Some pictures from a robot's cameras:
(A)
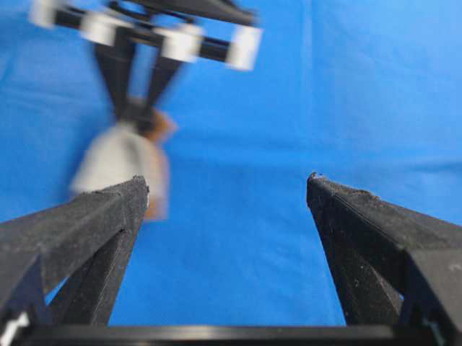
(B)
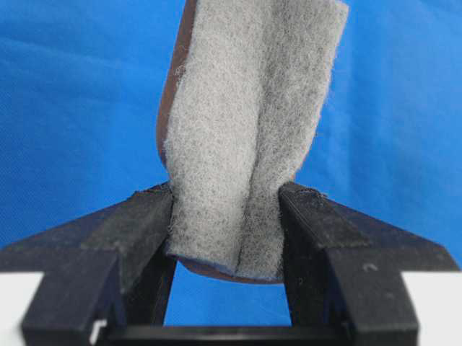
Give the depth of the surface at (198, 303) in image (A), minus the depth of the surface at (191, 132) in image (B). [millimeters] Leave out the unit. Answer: 183
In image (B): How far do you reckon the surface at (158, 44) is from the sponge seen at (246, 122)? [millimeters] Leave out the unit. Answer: 190
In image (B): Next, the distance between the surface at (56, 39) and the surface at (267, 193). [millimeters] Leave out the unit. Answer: 218
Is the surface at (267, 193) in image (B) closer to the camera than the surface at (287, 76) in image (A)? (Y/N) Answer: Y
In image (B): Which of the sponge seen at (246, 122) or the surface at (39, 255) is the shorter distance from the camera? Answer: surface at (39, 255)
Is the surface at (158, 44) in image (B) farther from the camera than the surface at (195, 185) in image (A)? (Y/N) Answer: N
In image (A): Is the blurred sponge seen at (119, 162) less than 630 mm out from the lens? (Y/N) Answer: Y
